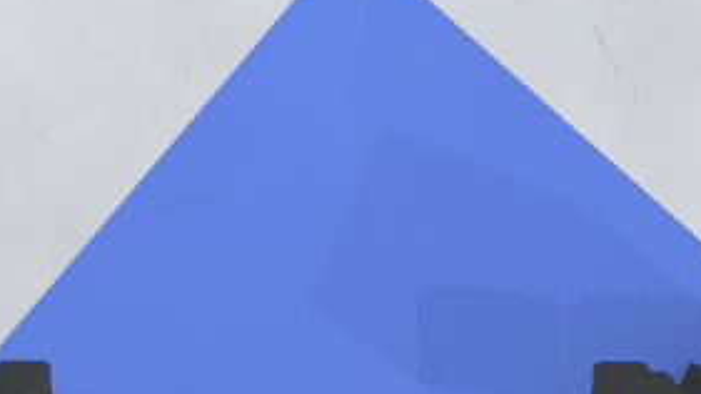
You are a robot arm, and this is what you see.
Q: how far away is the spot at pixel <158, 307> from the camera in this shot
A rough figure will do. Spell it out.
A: twenty-four centimetres
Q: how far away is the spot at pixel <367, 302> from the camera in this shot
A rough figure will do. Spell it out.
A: twenty-four centimetres
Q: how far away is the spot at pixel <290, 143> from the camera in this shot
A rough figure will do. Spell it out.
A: twenty-three centimetres
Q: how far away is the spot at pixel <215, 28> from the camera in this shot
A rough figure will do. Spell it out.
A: twenty-two centimetres
